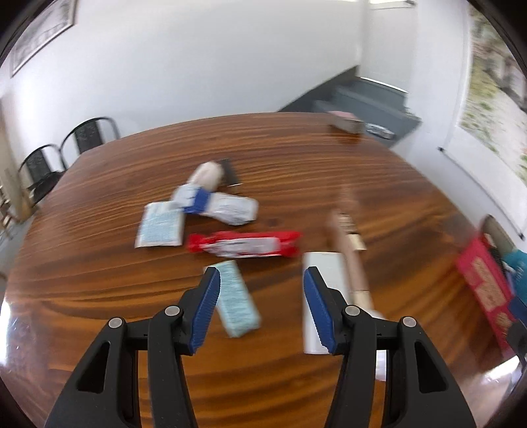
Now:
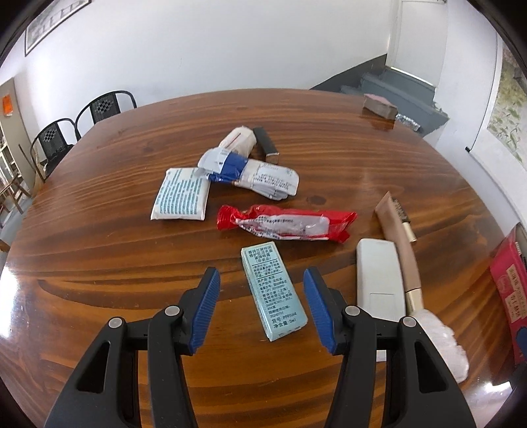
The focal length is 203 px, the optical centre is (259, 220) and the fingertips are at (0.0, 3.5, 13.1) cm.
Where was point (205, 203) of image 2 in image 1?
[180, 232]
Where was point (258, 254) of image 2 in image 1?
[222, 269]
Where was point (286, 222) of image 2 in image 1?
[243, 243]
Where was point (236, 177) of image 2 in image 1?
[203, 209]
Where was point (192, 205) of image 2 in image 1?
[170, 234]
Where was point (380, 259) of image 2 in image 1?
[326, 268]
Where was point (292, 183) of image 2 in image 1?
[250, 210]
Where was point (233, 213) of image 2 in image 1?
[200, 240]
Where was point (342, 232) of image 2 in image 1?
[290, 248]
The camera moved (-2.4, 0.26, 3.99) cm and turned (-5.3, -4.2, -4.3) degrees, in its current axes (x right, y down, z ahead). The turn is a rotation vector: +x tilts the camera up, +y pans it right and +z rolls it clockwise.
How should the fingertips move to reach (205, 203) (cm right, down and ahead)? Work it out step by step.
Same point in image 1: (180, 232)
Lens distortion: small
Corrected for the turn = (180, 232) rotated by (5.3, 4.2, 4.3) degrees = (197, 208)
Parallax in x = 197 - 205 = -8 px, too small to triangulate
Estimated depth ≈ 19.0 cm
Right of the camera = (x - centre x) * depth / focal length = (205 - 259) * 19.0 / 203 = -5.1 cm
Down from the camera = (y - centre y) * depth / focal length = (203 - 220) * 19.0 / 203 = -1.6 cm
From the fingertips = (right, down, depth) - fingertips = (-5.1, -1.6, 19.0) - (0.0, 3.5, 13.1) = (-5.1, -5.1, 5.9) cm
Between the fingers? no
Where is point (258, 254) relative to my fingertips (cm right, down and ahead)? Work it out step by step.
Same point in image 1: (222, 269)
Lens distortion: too large to triangulate
Estimated depth ≈ 13.9 cm
Right of the camera = (x - centre x) * depth / focal length = (258 - 259) * 13.9 / 203 = -0.1 cm
Down from the camera = (y - centre y) * depth / focal length = (254 - 220) * 13.9 / 203 = 2.3 cm
From the fingertips = (right, down, depth) - fingertips = (-0.1, 2.3, 13.9) - (0.0, 3.5, 13.1) = (-0.1, -1.2, 0.8) cm
Between the fingers? maybe
